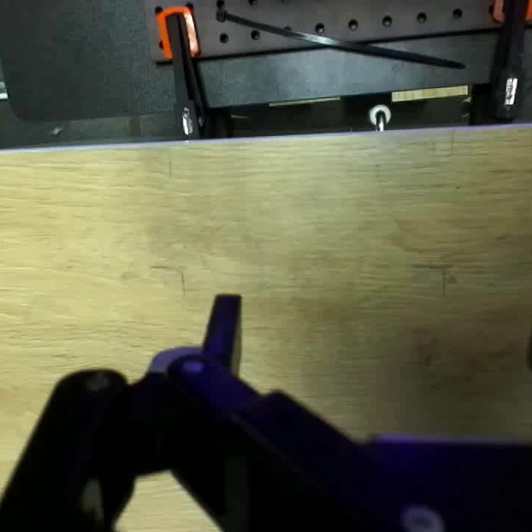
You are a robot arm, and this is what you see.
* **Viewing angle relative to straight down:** 19 degrees
